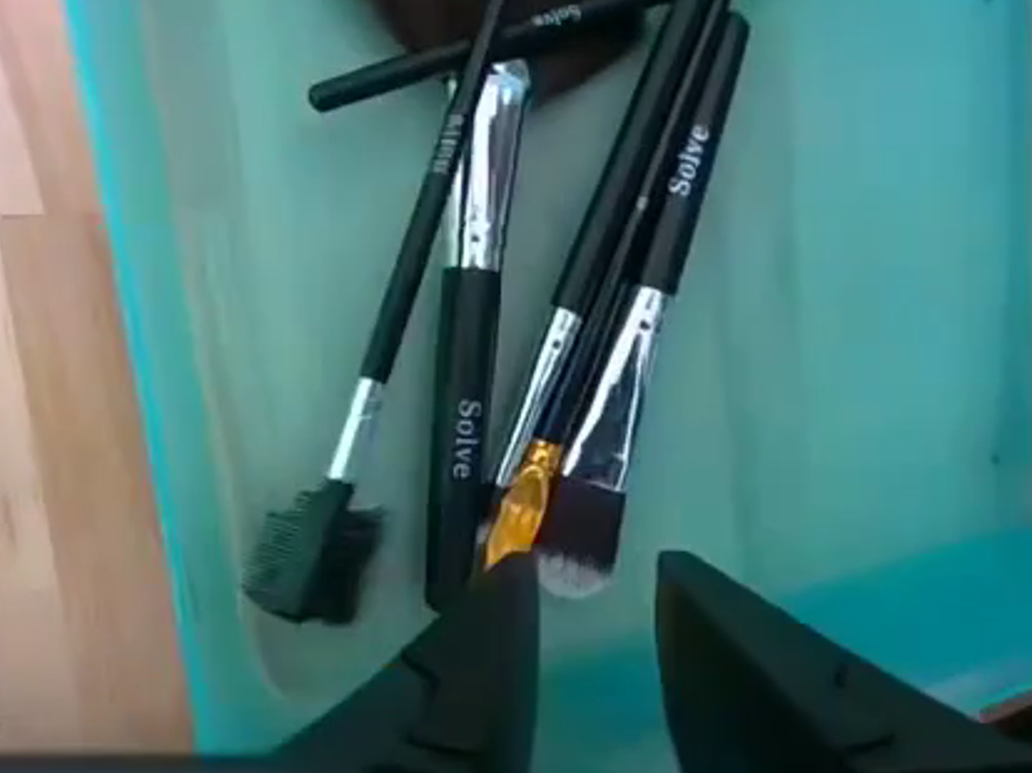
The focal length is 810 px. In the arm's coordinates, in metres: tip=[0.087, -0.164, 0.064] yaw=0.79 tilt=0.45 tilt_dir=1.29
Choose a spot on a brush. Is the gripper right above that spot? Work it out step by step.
Brush: at (317, 534)
Going straight down, the gripper lands at: (457, 495)
Offset right in the picture: about -0.028 m
Offset up in the picture: about -0.006 m
Picture right, in the arm's axes = (cos(yaw), sin(yaw)) = (cos(0.79), sin(0.79)) = (0.704, 0.710)
Picture up, in the arm's axes = (-sin(yaw), cos(yaw)) = (-0.710, 0.704)
Move = offset right * picture right + offset up * picture up = -0.028 * (0.704, 0.710) + (-0.006) * (-0.710, 0.704) = (-0.015, -0.024) m
New position = tip + move = (0.087, -0.164) + (-0.015, -0.024) = (0.072, -0.188) m
Distance to move = sqrt((-0.015)^2 + (-0.024)^2) = 0.028 m
Lined up (within 0.02 m)? 0.028 >= 0.02, so no
